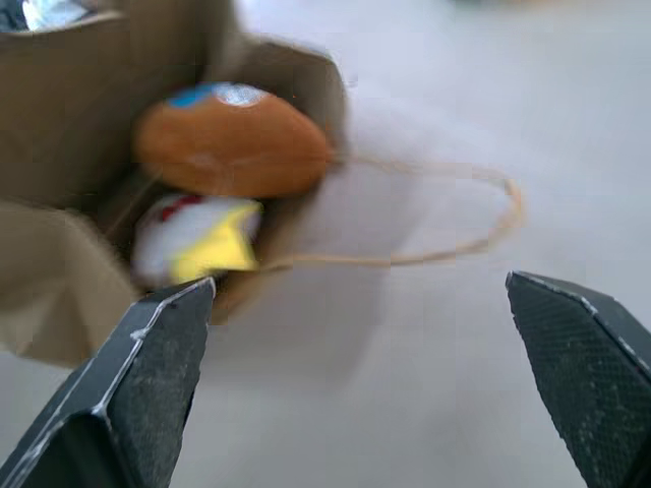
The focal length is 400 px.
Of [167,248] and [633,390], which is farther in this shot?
[167,248]

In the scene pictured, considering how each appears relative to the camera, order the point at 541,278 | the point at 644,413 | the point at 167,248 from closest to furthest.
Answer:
the point at 644,413, the point at 541,278, the point at 167,248

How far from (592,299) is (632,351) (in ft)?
0.046

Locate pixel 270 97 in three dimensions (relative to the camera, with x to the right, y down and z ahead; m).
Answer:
(-0.027, -0.078, 0.211)

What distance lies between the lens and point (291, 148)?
0.693 ft

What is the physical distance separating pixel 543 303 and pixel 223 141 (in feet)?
0.534

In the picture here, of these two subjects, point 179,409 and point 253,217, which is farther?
point 253,217

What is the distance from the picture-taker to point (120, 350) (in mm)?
64

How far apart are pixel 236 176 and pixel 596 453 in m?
0.181

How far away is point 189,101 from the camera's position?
205 millimetres

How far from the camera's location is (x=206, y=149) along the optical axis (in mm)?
200

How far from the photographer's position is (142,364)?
0.064m

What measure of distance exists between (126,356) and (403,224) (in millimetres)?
200

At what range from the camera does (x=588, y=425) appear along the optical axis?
70 mm

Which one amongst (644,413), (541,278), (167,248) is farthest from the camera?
(167,248)

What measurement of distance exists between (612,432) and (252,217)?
18.0cm

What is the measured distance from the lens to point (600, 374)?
2.64 inches

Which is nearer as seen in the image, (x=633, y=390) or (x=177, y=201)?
(x=633, y=390)

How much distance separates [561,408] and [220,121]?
0.595 feet

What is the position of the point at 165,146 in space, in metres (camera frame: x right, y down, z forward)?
(-0.078, -0.049, 0.201)

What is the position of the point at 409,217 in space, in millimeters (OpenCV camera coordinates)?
(54, -16, 245)

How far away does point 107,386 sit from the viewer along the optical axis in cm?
5.7

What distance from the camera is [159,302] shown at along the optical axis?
74 millimetres
